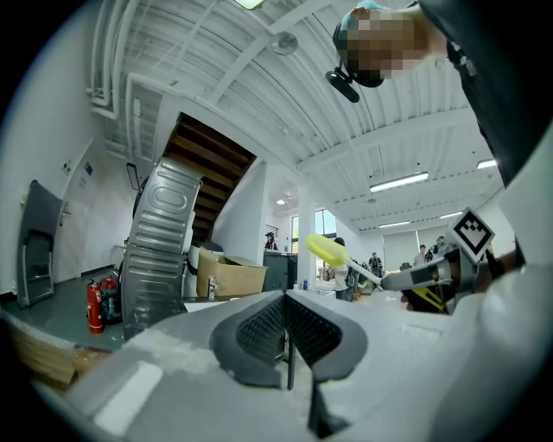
(1) If I'm looking through this camera, how far away is the point at (244, 239)?
Solution: 1.8 m
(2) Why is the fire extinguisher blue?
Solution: It isn't blue; the fire extinguisher on the floor at the left is red.
(3) What's the distance from my viewpoint to the point at (288, 155)?
Solution: 1.9 m
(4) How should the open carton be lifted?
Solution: Support it from underneath with both hands rather than pulling on its loose flaps.
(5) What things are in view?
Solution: There's a gripper, a white tabletop, a yellow-ended tool, an open cardboard box, a fire extinguisher, a wooden staircase and some people.
(6) Compute the norm of the vector from the point at (288, 155) to the point at (326, 249).
Solution: 2.1 m
